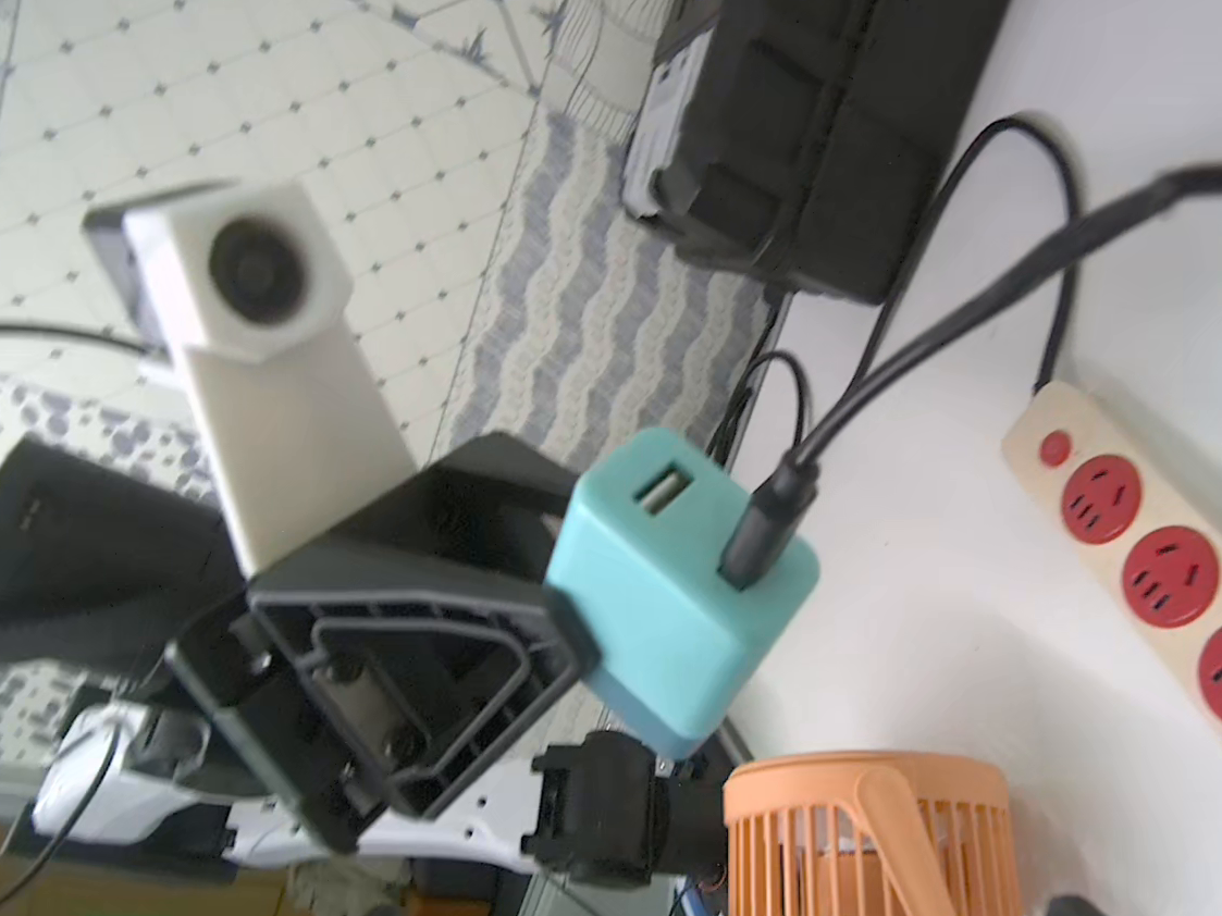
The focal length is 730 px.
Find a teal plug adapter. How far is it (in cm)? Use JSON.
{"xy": [682, 633], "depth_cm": 13.3}
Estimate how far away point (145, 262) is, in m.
0.169
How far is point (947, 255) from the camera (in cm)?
49.8
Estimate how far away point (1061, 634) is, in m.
0.349
